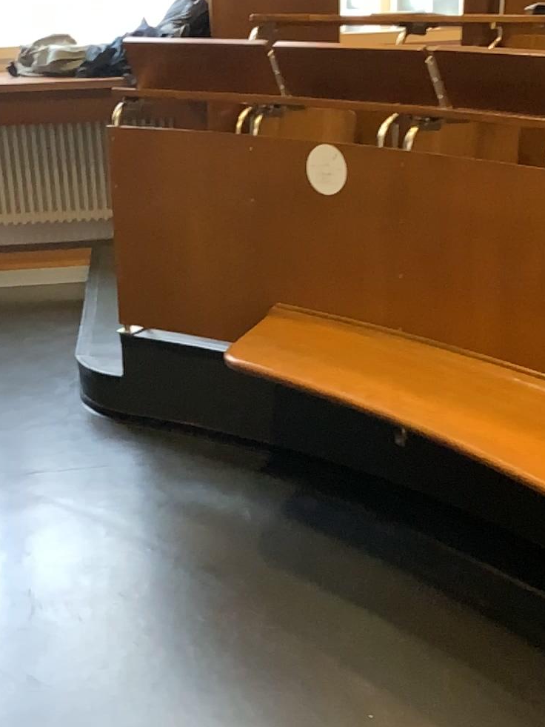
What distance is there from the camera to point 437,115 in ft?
9.97

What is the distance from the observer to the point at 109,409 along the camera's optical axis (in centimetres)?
403

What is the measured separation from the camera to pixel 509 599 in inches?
112

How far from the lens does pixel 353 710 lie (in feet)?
8.11

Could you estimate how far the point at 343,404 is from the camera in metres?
3.19

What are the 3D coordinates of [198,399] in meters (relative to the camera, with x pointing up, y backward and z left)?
(-0.11, -3.88, 0.24)

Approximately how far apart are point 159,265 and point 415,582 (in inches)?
55.5

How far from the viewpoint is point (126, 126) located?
3.76 m

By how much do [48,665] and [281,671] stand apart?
1.71 feet

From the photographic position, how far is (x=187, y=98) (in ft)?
12.0

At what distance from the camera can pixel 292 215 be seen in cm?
342

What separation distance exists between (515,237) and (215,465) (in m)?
1.26

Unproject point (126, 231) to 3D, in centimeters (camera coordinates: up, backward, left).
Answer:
(43, -384, 48)

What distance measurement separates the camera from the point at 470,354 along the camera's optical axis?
120 inches

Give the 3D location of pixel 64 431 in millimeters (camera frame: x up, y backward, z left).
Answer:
(-228, -3956, 690)
